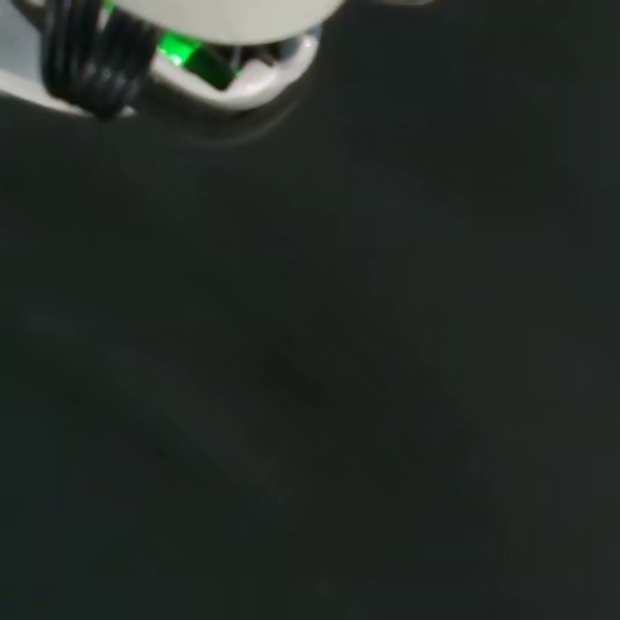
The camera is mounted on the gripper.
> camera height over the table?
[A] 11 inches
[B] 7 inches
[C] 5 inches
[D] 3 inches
[A] 11 inches
